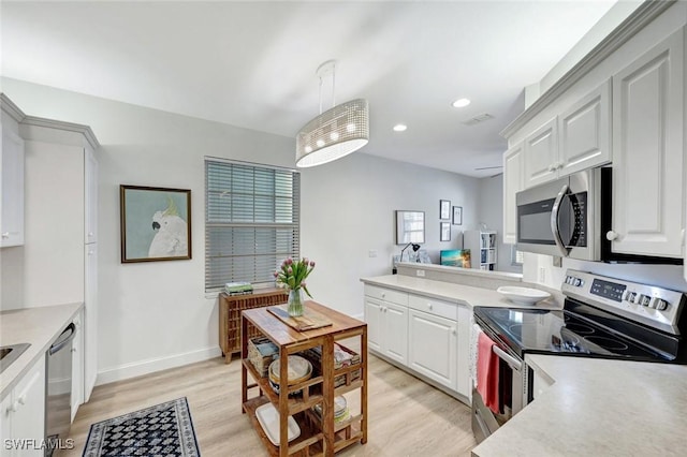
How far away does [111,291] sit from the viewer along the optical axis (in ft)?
9.12

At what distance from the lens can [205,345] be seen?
128 inches

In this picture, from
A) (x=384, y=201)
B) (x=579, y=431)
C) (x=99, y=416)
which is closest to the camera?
(x=579, y=431)

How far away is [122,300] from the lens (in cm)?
283

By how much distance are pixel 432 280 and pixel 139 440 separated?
276 cm

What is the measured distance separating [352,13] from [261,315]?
6.63 ft

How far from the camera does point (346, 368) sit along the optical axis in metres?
1.87

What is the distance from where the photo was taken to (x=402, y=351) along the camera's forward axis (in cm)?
282

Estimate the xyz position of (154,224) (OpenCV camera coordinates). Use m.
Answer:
(-1.93, -0.04, 2.96)

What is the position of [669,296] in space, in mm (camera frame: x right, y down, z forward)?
(1354, 283, 1210)

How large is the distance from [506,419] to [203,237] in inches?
123

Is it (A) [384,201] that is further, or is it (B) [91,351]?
(A) [384,201]

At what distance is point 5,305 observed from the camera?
2021 millimetres

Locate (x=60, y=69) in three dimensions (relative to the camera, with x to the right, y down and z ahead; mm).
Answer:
(-2194, -1236, 2258)

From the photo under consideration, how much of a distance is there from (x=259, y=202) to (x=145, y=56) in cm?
188

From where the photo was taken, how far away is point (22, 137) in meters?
2.02

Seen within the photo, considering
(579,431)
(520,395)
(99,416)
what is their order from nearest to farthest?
1. (579,431)
2. (520,395)
3. (99,416)

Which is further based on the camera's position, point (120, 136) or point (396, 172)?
point (396, 172)

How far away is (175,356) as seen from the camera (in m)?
3.07

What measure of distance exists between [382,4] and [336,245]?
10.2ft

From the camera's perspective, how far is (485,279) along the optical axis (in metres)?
2.66

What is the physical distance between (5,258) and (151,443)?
5.32ft

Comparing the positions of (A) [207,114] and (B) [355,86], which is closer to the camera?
(B) [355,86]
